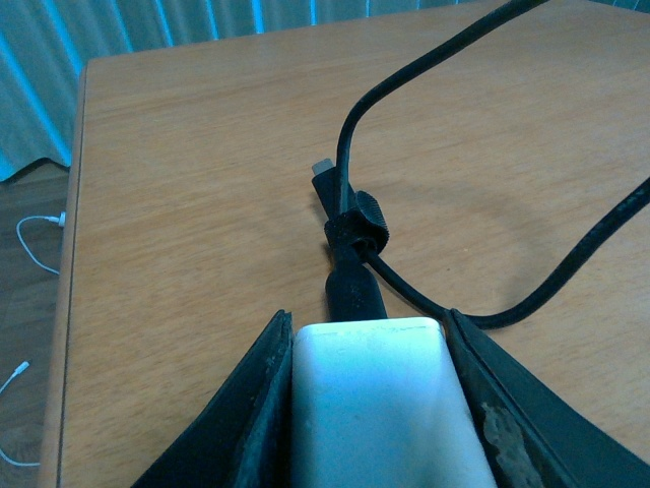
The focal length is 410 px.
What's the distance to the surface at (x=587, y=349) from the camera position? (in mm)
121 millimeters.
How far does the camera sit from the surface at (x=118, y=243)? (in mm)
166 millimeters.
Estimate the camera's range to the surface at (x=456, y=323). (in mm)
91 millimeters.
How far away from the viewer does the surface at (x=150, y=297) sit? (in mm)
143 millimeters.
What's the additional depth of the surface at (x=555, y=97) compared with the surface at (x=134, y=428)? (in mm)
152 millimeters.
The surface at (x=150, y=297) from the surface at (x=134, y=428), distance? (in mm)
48 millimeters.
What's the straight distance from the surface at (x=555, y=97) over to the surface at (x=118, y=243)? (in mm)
270 millimeters.
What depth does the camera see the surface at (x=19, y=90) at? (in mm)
1061 millimeters.
